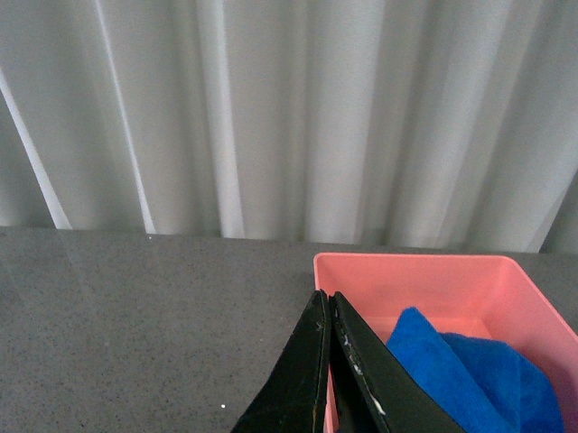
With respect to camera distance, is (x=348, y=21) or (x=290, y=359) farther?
(x=348, y=21)

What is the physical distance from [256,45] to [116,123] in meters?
0.260

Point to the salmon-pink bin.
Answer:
[411,271]

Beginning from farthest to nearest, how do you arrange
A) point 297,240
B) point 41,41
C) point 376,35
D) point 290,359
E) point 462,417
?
point 297,240, point 41,41, point 376,35, point 462,417, point 290,359

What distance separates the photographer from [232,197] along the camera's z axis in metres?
0.603

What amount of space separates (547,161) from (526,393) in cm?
35.2

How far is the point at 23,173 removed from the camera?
2.082 ft

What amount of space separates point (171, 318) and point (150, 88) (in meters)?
0.330

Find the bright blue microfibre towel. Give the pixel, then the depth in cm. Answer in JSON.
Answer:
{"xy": [470, 378], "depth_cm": 30.1}

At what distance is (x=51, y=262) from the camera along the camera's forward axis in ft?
1.896

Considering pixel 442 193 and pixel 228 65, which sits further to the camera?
pixel 442 193

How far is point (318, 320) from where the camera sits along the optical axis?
8.4 centimetres

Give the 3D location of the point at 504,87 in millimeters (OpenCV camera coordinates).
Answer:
(299, -186, 494)

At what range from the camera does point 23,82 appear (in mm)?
511

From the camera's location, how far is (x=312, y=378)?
0.220ft

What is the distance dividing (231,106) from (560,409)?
20.18 inches

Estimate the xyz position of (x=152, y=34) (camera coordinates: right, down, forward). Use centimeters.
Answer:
(-18.7, -25.5, 48.7)

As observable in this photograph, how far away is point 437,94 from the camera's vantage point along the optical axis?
488 mm

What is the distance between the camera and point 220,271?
56.8 centimetres
